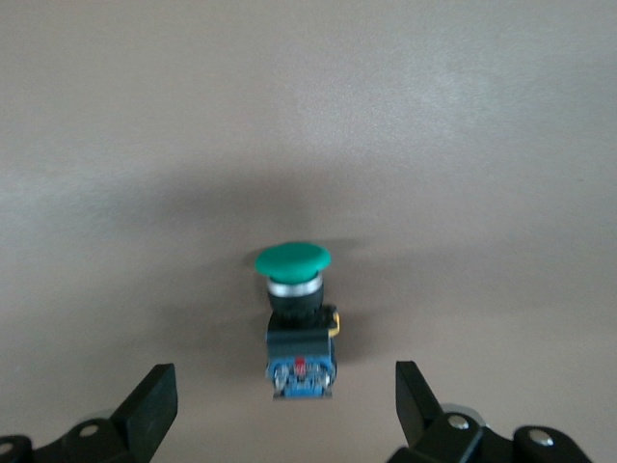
I want to know how far the button located at 294,313 is from the spot at 369,341.
Answer: 5.6 centimeters
What depth does the camera see the button located at 294,313 at?
Answer: 19.1 centimeters
So how far away from us is the spot at 152,212 in this picture?
Answer: 20.7 centimeters
what's the real distance the spot at 487,278 to the spot at 403,369
Answer: 9.7 centimeters
